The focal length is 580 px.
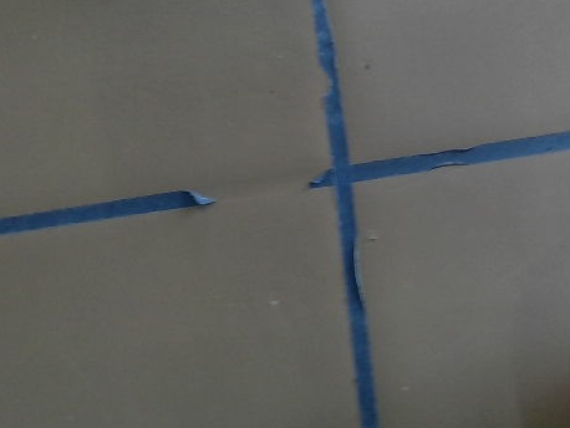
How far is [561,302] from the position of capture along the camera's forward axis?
0.295m

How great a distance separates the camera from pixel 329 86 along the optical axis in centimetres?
31.7

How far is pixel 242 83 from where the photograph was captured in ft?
1.062

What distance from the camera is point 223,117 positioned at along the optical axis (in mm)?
325

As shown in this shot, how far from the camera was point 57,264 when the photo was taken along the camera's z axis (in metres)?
0.335

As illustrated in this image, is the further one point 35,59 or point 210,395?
point 35,59

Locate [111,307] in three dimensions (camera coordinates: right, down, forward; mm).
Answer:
(-97, 53, 330)

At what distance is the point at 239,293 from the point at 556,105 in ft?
0.656

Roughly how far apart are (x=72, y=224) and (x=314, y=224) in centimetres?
13.7

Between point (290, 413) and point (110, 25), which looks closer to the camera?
point (290, 413)

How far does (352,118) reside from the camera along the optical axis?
1.032 ft

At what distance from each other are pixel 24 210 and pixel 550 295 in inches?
11.62

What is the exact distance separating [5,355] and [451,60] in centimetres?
29.8

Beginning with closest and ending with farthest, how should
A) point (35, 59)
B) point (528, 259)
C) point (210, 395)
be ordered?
point (528, 259) → point (210, 395) → point (35, 59)

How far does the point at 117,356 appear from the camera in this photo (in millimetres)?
329

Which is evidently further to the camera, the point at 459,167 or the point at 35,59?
the point at 35,59

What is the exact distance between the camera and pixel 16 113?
13.44 inches

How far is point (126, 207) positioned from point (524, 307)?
225 mm

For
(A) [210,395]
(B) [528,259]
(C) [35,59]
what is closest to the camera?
(B) [528,259]

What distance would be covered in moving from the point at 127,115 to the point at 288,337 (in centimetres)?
15.4

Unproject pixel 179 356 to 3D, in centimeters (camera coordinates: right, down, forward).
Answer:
(-5.8, 7.9, 32.4)

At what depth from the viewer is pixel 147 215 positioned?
329mm

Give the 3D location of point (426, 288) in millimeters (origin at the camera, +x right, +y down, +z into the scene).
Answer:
(76, 40, 306)
